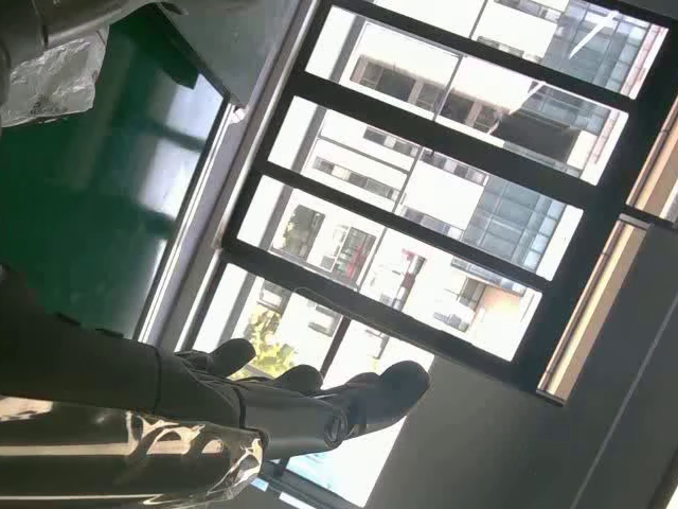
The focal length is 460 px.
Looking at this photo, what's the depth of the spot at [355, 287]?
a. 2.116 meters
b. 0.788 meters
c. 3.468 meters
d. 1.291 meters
c. 3.468 meters
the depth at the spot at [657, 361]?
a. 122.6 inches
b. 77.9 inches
a. 122.6 inches
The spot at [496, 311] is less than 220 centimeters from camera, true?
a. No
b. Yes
a. No
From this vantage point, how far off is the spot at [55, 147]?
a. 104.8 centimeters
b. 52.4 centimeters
b. 52.4 centimeters
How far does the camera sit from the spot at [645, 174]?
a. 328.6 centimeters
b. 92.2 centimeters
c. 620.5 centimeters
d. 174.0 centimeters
a. 328.6 centimeters
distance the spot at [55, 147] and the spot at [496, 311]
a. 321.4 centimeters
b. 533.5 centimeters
a. 321.4 centimeters
